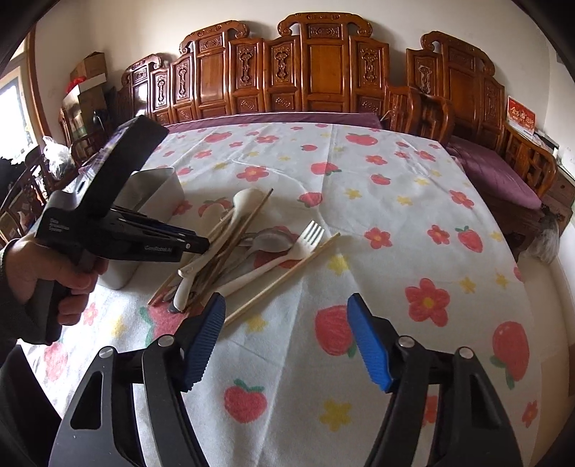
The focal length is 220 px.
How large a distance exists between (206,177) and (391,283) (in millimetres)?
356

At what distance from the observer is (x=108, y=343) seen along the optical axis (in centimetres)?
17.0

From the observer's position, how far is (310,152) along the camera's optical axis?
0.425 metres

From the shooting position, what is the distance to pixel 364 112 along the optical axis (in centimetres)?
100.4

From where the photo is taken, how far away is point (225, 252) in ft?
0.819

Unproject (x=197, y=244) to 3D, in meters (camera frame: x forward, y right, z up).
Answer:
(0.220, -0.093, -0.002)

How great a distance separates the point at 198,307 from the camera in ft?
0.673

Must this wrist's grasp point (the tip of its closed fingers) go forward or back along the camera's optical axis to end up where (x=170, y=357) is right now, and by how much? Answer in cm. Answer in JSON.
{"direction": "back", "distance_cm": 6.7}

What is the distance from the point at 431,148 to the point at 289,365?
0.592 meters

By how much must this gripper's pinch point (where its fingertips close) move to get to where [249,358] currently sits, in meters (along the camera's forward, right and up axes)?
(0.040, -0.032, -0.063)

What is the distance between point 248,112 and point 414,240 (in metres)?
1.269

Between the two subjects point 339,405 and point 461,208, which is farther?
point 461,208

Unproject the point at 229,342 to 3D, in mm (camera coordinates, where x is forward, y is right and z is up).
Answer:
(181, -51, -90)

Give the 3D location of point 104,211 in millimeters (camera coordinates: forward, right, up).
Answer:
(114, -126, 22)

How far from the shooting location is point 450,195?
0.308m

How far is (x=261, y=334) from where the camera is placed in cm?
18.5

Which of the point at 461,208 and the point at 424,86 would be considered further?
the point at 424,86

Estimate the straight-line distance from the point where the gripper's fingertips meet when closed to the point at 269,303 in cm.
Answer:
8.2

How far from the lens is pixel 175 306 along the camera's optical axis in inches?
7.64

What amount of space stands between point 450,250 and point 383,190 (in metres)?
0.142

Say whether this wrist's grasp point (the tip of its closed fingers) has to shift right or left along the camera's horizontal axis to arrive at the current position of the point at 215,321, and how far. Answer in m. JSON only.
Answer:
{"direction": "left", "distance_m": 0.034}

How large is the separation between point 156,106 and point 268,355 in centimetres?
182.5

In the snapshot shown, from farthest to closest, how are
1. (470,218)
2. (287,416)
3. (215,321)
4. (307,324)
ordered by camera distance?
(470,218) → (307,324) → (287,416) → (215,321)

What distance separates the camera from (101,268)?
0.452ft

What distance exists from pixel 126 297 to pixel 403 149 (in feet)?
1.949

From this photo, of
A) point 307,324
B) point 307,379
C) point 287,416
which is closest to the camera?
point 287,416

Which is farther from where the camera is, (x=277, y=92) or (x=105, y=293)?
(x=277, y=92)
